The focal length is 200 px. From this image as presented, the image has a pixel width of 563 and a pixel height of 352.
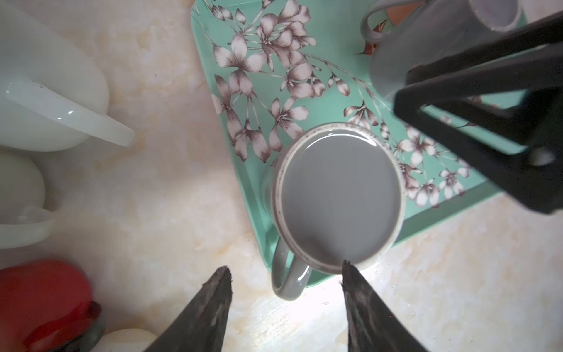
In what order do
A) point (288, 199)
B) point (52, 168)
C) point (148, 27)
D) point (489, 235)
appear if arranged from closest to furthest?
1. point (288, 199)
2. point (52, 168)
3. point (148, 27)
4. point (489, 235)

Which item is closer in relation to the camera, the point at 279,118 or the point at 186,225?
the point at 186,225

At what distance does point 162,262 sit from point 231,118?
0.493 ft

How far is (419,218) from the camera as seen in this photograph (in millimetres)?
238

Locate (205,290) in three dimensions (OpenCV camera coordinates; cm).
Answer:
(-3.1, 4.5, 7.7)

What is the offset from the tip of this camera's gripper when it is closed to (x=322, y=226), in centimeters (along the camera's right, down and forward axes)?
(2.1, -2.1, 1.3)

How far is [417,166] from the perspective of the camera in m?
0.250

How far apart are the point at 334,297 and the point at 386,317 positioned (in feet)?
0.592

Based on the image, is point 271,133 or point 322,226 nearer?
point 322,226

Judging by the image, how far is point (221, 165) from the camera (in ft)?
0.678

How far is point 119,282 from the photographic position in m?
0.184

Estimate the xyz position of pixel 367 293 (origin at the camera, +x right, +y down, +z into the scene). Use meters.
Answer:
(0.032, 0.045, 0.075)

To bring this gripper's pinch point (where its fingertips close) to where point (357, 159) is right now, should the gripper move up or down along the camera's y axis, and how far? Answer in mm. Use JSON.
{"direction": "up", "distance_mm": 56}

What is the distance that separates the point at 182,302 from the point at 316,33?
31.0cm

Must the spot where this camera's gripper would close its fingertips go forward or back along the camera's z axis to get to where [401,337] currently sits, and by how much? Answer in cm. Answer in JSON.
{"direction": "back", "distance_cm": 3.7}

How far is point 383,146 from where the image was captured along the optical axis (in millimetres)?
115

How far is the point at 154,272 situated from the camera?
190 mm

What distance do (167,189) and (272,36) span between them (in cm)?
19.3

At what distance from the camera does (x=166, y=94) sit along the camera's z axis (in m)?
0.202

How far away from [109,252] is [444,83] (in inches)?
11.13

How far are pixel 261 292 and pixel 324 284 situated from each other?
70 mm

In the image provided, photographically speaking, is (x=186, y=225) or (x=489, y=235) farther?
(x=489, y=235)

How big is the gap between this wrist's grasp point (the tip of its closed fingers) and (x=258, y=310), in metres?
0.143

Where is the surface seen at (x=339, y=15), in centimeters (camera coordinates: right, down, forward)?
(6.8, -17.7, 24.4)

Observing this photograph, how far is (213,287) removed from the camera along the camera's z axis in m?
0.078

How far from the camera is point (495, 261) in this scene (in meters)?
0.263

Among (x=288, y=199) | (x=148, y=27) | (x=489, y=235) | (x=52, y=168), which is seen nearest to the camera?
(x=288, y=199)
